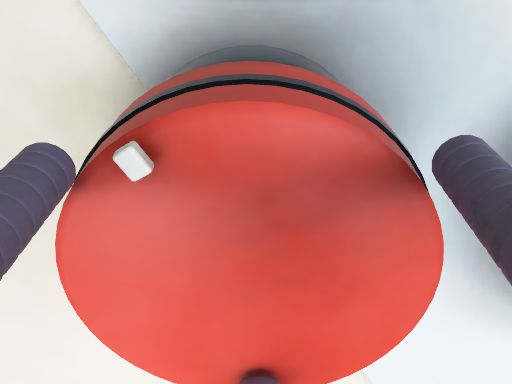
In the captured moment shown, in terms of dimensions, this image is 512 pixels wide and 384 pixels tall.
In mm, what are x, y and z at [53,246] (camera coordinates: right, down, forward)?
(-100, 27, 228)

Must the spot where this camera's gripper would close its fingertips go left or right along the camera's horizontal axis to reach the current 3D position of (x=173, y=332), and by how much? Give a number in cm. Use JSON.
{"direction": "left", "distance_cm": 2.5}

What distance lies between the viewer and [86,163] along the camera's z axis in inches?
4.94

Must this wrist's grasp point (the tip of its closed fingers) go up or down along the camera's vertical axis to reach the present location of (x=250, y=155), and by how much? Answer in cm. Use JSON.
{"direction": "up", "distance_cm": 2.6}

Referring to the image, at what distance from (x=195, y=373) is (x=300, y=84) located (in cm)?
10.1

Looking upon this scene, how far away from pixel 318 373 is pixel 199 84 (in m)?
0.10

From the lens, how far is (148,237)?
0.12 m

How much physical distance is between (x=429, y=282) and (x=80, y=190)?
98mm

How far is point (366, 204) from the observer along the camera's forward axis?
11.6 cm

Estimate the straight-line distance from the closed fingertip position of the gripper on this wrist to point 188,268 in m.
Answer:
0.02

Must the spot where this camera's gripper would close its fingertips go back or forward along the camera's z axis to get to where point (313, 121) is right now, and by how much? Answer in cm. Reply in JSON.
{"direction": "back", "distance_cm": 2.4}

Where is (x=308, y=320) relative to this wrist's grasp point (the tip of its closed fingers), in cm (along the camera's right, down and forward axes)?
(1.6, 2.2, 1.1)

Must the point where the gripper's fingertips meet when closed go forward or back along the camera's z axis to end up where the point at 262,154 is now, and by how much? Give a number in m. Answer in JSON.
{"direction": "back", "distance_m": 0.020}

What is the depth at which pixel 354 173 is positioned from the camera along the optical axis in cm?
11.2

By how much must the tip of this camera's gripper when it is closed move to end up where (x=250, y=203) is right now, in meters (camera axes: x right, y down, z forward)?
(-0.001, -0.014, -0.012)

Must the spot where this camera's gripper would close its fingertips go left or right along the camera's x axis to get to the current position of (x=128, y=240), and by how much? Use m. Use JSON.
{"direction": "left", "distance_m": 0.034}

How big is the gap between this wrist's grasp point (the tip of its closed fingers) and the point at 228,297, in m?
0.02

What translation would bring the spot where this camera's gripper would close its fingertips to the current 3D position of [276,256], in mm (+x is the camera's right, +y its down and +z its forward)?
(6, 1, -3)

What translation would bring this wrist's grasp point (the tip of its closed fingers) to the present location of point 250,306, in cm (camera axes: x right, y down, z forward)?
(-0.1, 1.7, 0.7)

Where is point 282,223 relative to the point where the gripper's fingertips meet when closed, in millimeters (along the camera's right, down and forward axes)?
(7, -9, -9)
